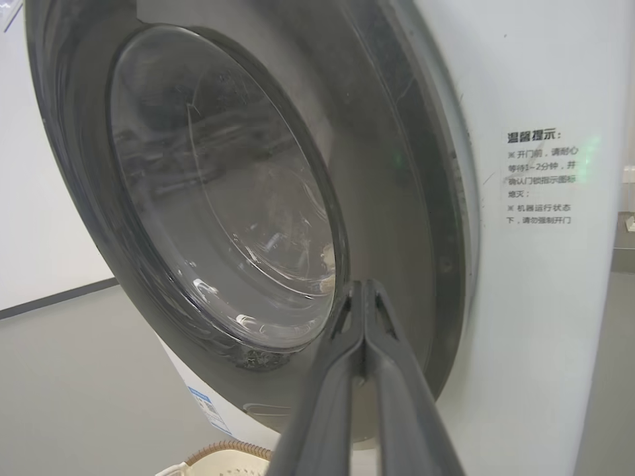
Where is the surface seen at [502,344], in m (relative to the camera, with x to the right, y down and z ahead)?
(0.111, 0.064, 0.184)

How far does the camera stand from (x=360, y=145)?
0.148m

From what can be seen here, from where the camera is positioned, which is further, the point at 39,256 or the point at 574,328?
the point at 39,256

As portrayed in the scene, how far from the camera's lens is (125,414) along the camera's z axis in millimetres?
758

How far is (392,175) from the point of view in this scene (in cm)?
14.4

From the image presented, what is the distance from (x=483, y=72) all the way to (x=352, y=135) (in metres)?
0.062

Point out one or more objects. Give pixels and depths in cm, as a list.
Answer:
- warning sticker (538, 175): 13.5 cm

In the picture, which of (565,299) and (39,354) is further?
(39,354)

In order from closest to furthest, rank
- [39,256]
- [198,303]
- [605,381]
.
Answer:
[198,303] → [605,381] → [39,256]

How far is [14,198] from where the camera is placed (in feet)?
4.161

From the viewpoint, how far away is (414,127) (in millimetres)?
131

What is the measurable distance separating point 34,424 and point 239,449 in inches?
26.17

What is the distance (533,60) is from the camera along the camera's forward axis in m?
0.119

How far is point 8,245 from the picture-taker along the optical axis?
4.263 feet

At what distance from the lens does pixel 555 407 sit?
179 mm

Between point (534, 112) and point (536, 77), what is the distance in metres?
0.014

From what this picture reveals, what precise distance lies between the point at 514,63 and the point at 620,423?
2.071 feet

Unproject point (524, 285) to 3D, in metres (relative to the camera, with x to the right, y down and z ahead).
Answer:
(0.109, 0.025, 0.160)
